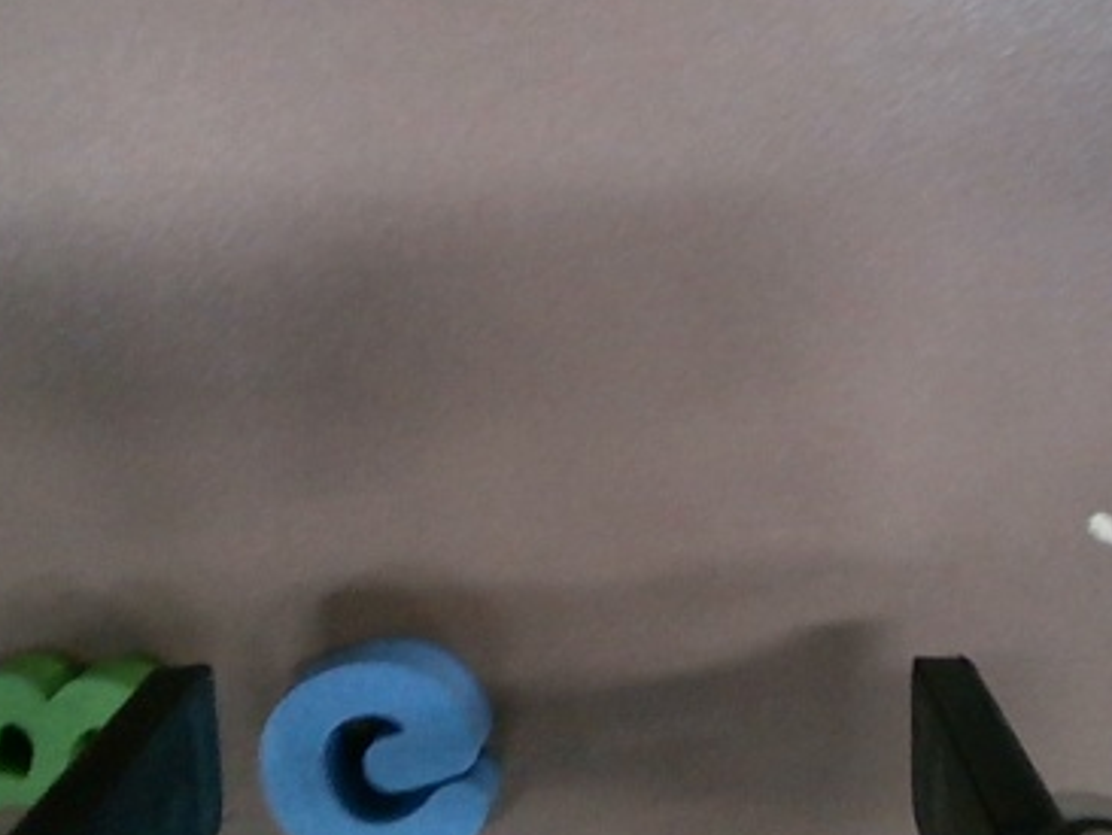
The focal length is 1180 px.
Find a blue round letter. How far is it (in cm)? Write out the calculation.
Pixel: (381, 757)
Opposite edges: (259, 768), (486, 752)
Apparent size = sqrt((486 - 259)^2 + (768 - 752)^2) = 228 px
Physical size ≈ 3.1 cm
Depth = focal length * physical size / apparent size = 1180 * 3.1 / 228 = 16.0 cm
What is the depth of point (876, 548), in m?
0.16
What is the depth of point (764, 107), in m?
0.16
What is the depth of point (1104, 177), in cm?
15.5
